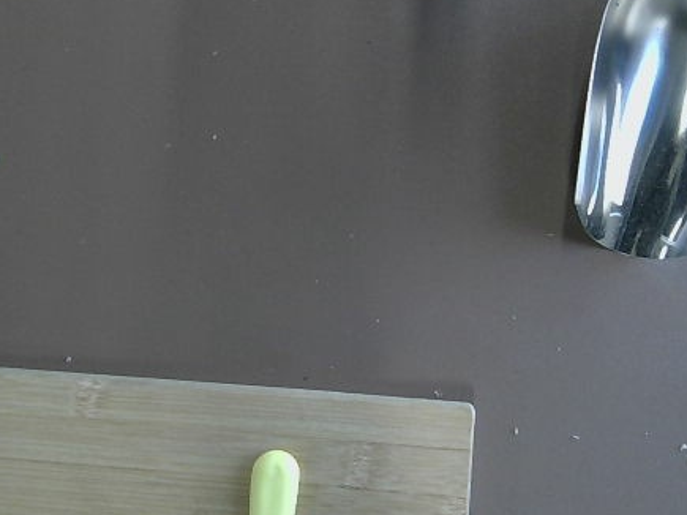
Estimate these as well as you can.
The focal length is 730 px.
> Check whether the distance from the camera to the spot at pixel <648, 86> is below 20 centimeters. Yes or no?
No.
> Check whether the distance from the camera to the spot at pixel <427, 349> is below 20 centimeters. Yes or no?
No.
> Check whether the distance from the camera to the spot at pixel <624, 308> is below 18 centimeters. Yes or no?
No.
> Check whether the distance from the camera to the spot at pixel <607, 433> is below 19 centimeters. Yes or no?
No.
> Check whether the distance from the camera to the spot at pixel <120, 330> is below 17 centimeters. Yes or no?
No.
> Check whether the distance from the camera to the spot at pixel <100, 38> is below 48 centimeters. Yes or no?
Yes.
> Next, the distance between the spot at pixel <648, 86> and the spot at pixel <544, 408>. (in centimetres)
15.8 centimeters.
